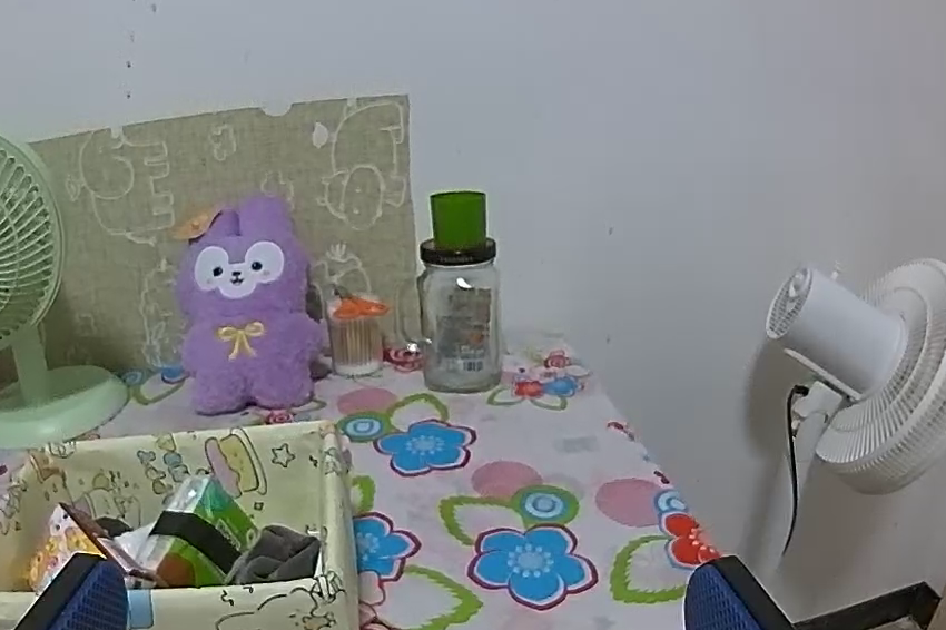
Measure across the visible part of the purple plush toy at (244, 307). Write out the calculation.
Physical size ~ 13.0 cm
Opposite edges: (183, 319), (311, 295)
Size in the image = sqrt((311 - 183)**2 + (319 - 295)**2) = 130 px
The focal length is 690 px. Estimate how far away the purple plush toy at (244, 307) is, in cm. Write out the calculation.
Distance = focal length * physical size / size in the image = 690 * 13.0 / 130 = 69.0 cm
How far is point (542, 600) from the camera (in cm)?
38.6
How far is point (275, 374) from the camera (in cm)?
64.3
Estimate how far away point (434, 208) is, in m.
0.62
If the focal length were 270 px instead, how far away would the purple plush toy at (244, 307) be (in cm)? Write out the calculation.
Distance = focal length * physical size / size in the image = 270 * 13.0 / 130 = 27.0 cm
